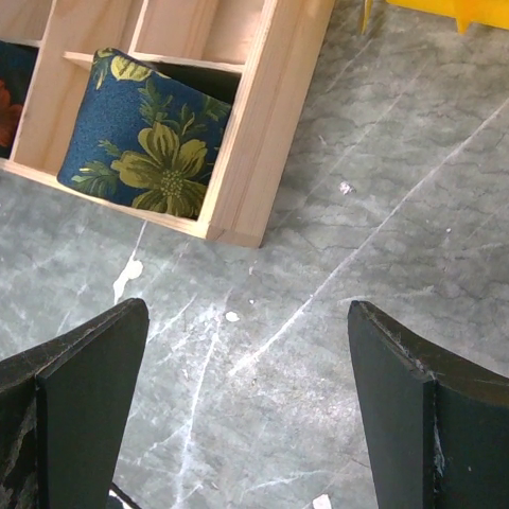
Input: Tell me how far into the scene the wooden organizer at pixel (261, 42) sits, measured from the camera. [centimeters]
Output: 20.6 centimetres.
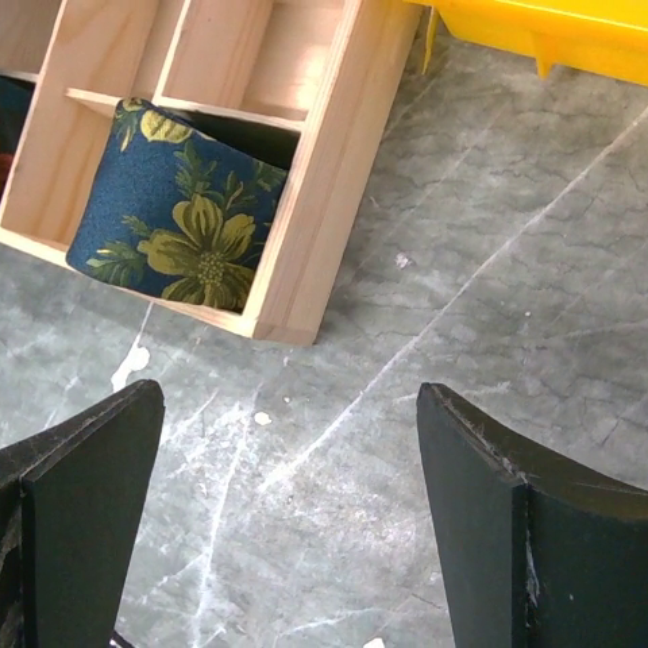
Input: Tell me how far into the scene the wooden organizer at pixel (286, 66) sits, measured from the camera. [centimeters]
Output: 28.1 centimetres.
